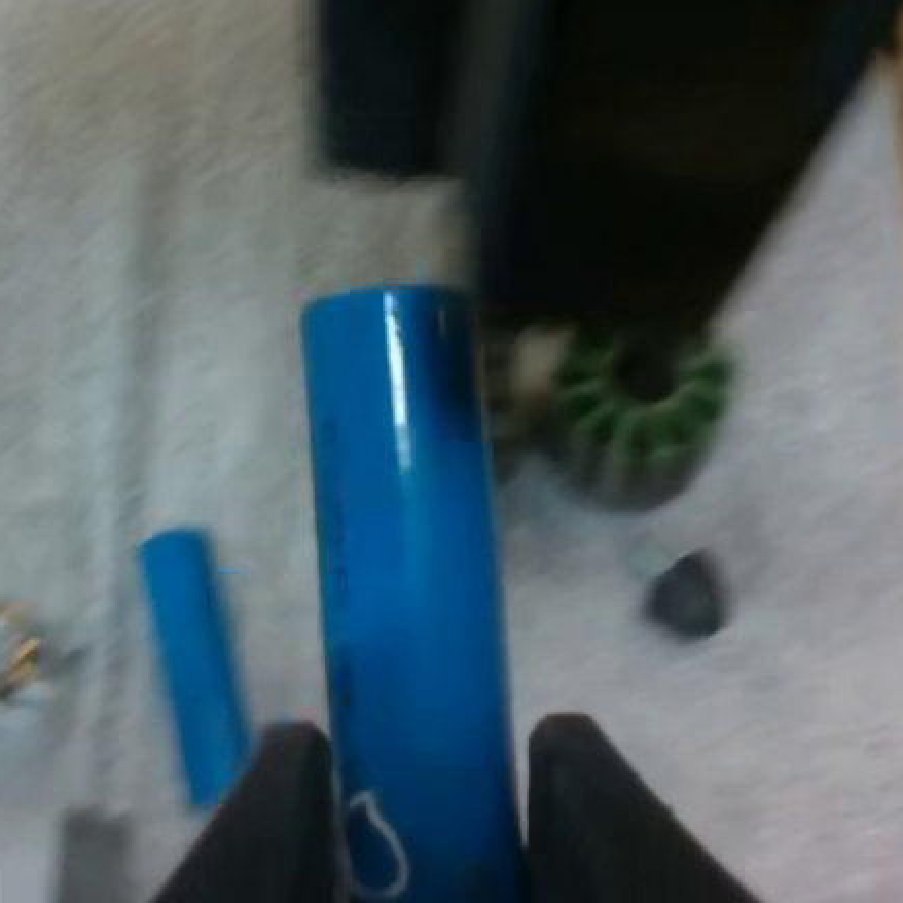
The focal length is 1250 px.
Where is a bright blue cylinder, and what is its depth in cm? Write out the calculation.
Position in the image: (404, 572)
Edges: (322, 603), (500, 590)
Span in pixels = √((500 - 322)² + (603 - 590)²) = 178 px
Actual span ≈ 1.4 cm
Depth = focal length × actual span / span in pixels = 1250 × 1.4 / 178 = 9.8 cm
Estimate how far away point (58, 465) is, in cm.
33.1
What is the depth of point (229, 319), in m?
0.342
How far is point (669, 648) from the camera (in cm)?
29.7
